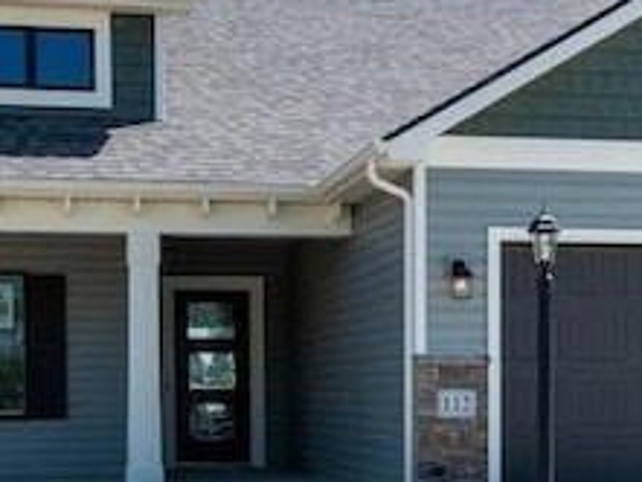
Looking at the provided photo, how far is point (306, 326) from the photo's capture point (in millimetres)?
14464

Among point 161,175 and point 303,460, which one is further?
point 303,460

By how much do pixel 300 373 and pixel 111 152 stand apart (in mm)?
3739

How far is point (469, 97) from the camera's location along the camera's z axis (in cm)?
1068

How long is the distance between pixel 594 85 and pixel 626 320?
1.97 metres

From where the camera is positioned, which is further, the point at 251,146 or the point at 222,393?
the point at 222,393

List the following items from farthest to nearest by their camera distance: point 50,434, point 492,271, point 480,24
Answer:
point 480,24 > point 50,434 > point 492,271

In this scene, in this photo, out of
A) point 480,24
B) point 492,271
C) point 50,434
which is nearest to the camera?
point 492,271

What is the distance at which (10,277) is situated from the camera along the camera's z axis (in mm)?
13700

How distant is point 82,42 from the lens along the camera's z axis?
529 inches

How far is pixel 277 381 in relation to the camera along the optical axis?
14997 millimetres

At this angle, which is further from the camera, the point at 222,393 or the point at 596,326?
the point at 222,393

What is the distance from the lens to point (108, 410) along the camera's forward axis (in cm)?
1385

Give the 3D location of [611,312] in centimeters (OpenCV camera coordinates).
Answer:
(241, 59, 1133)

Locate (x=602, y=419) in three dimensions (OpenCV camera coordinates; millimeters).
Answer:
(2329, 1481, 11288)

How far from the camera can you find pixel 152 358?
39.4 feet

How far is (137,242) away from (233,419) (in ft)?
12.3

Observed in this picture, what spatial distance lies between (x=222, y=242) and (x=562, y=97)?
4.95 m

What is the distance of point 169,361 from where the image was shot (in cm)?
1484

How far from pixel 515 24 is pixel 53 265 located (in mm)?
6453

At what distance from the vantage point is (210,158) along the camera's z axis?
12.4 metres

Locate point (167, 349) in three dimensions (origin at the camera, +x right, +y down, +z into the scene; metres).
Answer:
(-1.69, 1.19, 14.81)

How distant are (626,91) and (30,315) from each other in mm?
6277
